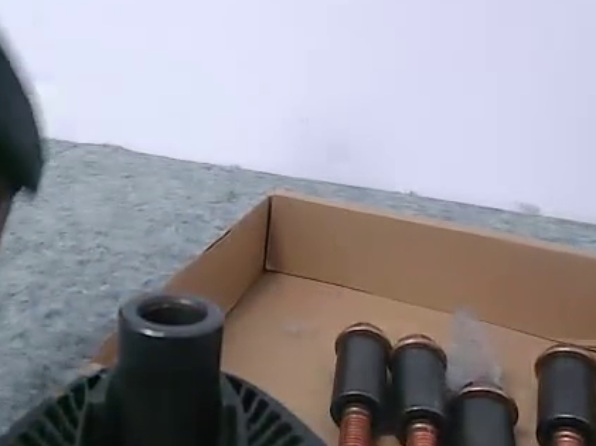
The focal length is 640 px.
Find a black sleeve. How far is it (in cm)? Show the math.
Pixel: (166, 397)
Opposite edges: (106, 400), (220, 402)
Apparent size = √((220 − 106)² + (402 − 400)²) = 114 px
Physical size ≈ 2.0 cm
Depth = focal length × physical size ÷ apparent size = 640 × 2.0 ÷ 114 = 11.2 cm
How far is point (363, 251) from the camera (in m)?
0.28
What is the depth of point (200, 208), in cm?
39.5
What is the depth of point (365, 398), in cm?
20.6
